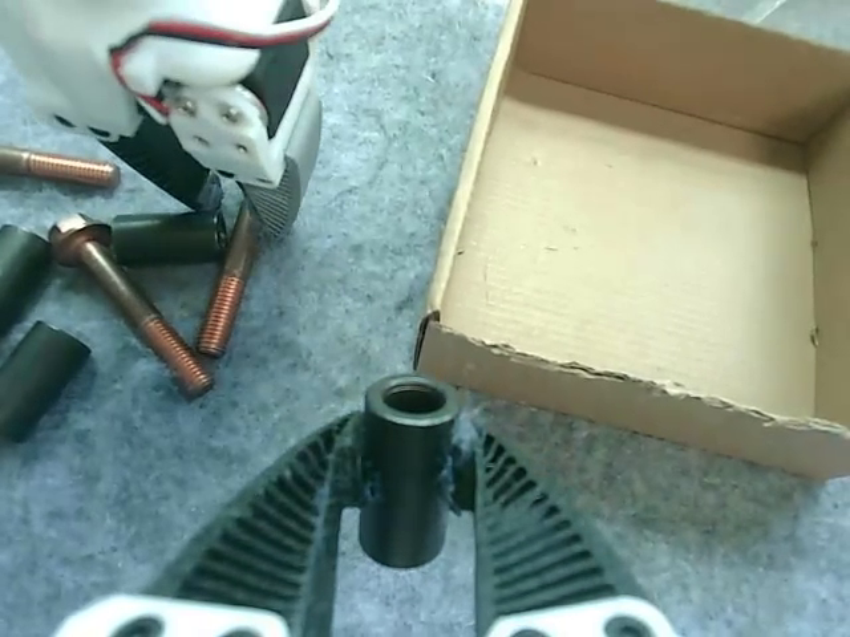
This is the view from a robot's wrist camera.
### Which is nearest the camera out of the black sleeve and the cardboard box?
the black sleeve

### How wide should I open the fingers to get around the black sleeve?
0.7 inches

### From the image, estimate how long the black sleeve really is.
1.5 inches

### Straight-line distance, the black sleeve located at (x=408, y=494) to the cardboard box located at (x=598, y=390)?
3.2 inches

